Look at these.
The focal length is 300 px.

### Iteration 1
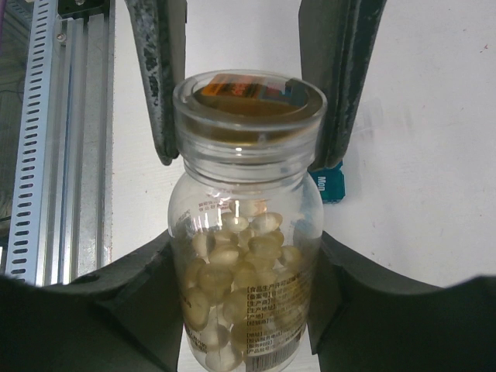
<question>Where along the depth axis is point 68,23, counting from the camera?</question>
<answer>Roughly 399mm from the viewpoint.</answer>
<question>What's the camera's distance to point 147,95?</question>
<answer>Roughly 77mm from the viewpoint.</answer>

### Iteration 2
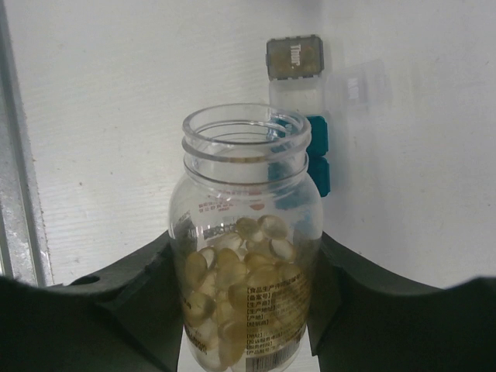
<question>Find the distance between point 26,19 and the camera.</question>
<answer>Somewhere near 252mm.</answer>
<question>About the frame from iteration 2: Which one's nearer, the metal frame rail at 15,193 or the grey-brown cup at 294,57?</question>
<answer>That's the grey-brown cup.</answer>
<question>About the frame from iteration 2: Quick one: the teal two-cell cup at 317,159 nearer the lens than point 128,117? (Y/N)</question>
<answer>Y</answer>
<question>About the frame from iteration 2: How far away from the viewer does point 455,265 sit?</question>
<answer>Roughly 229mm from the viewpoint.</answer>
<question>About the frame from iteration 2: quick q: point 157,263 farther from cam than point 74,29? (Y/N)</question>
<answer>N</answer>
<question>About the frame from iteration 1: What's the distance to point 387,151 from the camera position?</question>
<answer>The camera is 295mm from point 387,151.</answer>
